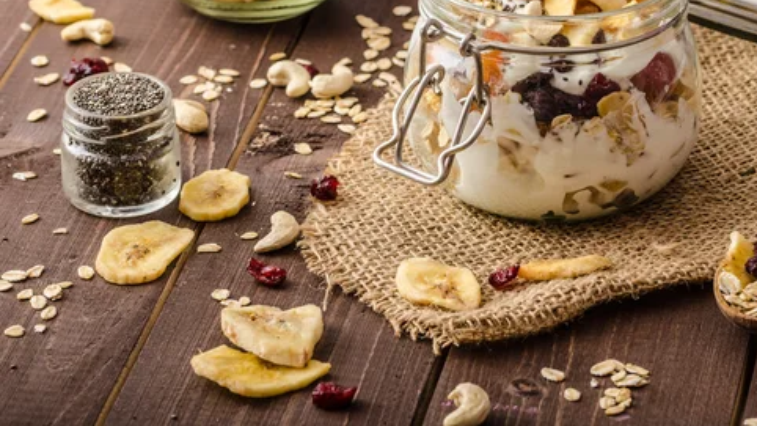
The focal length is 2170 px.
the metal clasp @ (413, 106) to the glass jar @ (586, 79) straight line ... 64 mm
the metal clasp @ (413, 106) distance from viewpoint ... 784 mm
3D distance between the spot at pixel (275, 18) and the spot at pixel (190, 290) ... 208 mm
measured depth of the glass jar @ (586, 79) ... 772 mm
